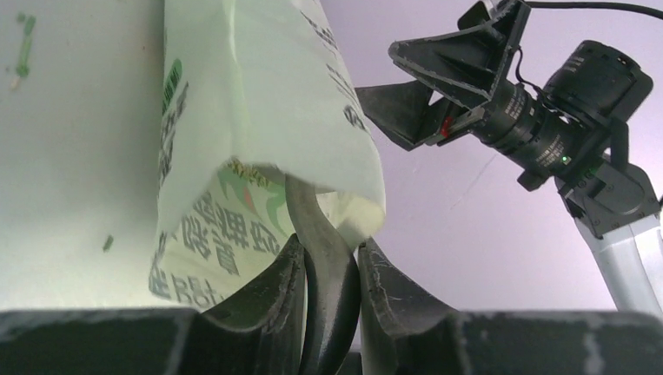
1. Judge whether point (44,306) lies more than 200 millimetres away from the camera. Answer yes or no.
no
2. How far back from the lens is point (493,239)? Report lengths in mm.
approx. 721 millimetres
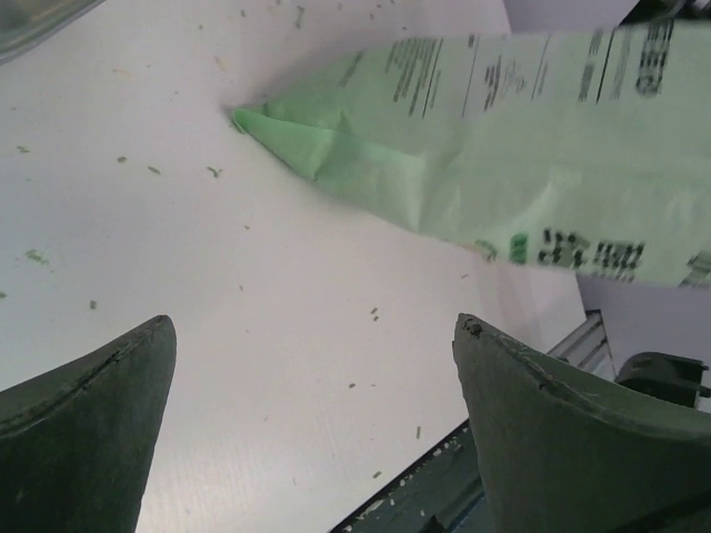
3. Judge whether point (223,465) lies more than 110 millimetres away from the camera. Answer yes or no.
yes
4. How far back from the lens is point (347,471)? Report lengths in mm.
approx. 320 millimetres
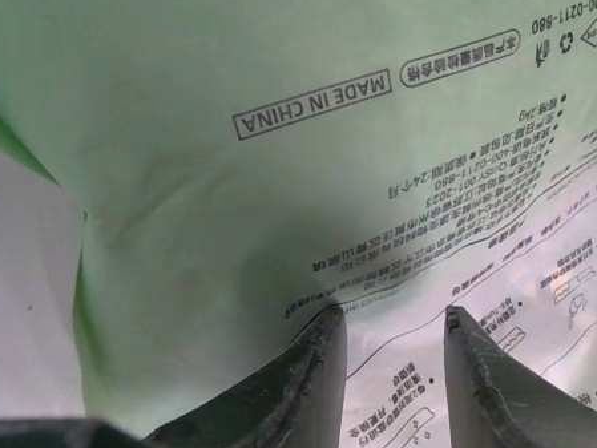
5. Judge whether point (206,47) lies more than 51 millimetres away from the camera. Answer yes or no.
yes
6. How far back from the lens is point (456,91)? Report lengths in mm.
approx. 118 millimetres
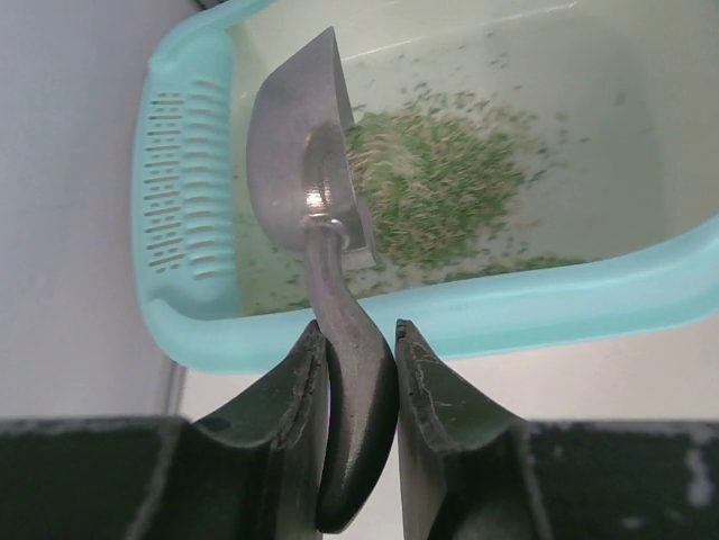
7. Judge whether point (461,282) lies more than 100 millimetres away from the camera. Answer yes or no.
yes
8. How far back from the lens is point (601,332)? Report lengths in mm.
approx. 302 millimetres
